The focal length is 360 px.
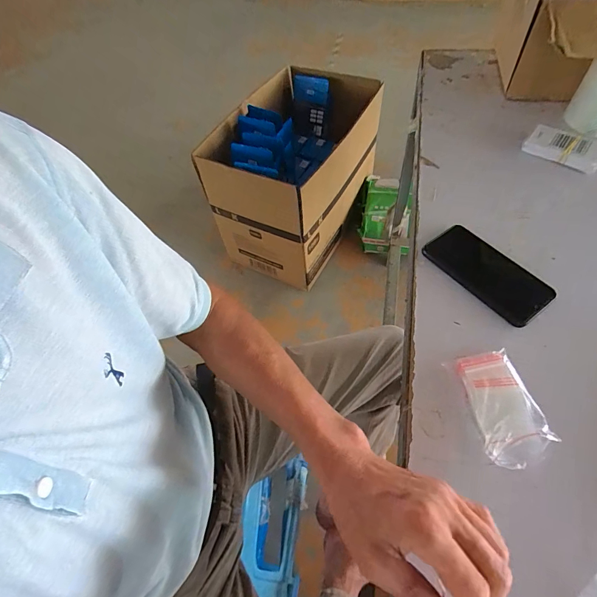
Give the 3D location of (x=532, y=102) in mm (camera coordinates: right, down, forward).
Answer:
(461, -386, 705)

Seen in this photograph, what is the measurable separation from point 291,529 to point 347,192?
1.147m

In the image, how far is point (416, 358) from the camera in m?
0.420

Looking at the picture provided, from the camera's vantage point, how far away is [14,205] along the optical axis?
0.682 ft

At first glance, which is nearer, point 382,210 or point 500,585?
point 500,585

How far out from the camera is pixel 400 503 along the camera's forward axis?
0.239 metres

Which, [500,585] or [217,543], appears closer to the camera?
[500,585]

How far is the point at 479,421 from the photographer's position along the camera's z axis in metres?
0.372

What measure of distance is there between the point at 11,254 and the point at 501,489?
0.428 m

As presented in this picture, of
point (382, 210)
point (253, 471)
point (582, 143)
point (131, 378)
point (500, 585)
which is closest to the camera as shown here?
point (500, 585)

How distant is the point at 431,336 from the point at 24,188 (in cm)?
40.6

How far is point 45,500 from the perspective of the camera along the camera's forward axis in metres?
0.206

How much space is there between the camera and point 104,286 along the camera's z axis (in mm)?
265

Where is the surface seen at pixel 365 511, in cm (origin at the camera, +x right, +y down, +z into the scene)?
(4.7, 14.9, 25.0)

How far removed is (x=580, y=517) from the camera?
0.324 metres

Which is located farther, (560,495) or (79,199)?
(560,495)

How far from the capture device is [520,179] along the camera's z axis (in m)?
0.585

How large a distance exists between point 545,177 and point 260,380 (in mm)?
568

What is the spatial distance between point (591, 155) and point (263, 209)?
813 millimetres

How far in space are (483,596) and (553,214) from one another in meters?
0.529

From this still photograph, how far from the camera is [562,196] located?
0.557 metres

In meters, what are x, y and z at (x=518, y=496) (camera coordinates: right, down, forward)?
(0.205, 0.184, 0.333)

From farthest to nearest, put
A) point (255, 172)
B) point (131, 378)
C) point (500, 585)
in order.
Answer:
point (255, 172)
point (131, 378)
point (500, 585)
